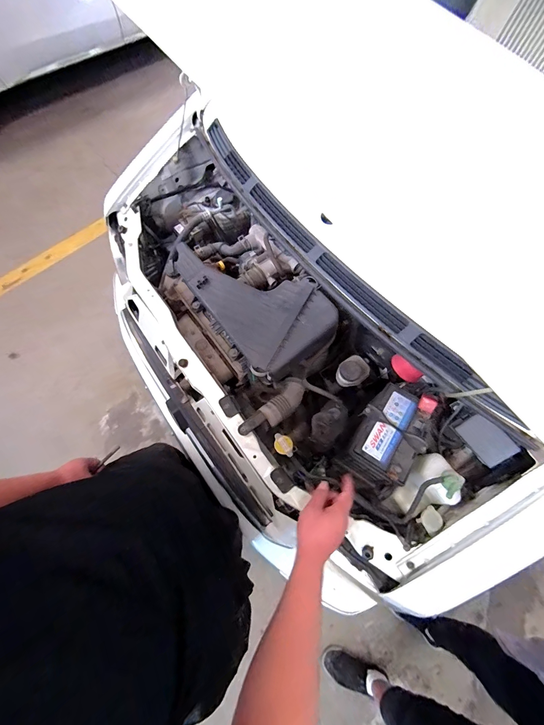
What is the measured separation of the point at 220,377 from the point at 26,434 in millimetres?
1413

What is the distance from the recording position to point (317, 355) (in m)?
0.859

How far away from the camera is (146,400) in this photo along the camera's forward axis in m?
1.706

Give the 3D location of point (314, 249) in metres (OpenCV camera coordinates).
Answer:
(0.102, -0.272, 0.717)

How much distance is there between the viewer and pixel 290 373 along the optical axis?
0.847 metres

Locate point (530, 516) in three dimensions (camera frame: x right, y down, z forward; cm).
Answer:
(47.9, 28.5, 55.4)

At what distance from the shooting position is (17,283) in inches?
80.53

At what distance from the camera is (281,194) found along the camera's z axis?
1299 mm

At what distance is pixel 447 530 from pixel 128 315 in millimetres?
1107

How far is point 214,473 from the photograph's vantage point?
945 millimetres

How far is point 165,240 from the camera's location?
1.106 m

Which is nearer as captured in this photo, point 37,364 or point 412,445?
point 412,445

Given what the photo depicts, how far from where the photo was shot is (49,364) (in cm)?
184.1

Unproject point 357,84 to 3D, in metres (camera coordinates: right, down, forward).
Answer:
(0.300, -0.976, 1.049)

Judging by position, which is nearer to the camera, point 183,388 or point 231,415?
point 231,415

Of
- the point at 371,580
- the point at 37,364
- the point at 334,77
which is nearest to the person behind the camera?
the point at 371,580

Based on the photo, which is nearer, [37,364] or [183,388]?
[183,388]

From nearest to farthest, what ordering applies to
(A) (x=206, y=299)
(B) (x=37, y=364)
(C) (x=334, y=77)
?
(A) (x=206, y=299), (C) (x=334, y=77), (B) (x=37, y=364)

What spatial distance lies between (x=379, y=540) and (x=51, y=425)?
1.827 meters

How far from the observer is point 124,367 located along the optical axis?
1746 millimetres

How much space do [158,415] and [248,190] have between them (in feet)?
4.166

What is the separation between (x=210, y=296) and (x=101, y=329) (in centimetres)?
149.9

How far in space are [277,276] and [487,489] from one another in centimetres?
72.5
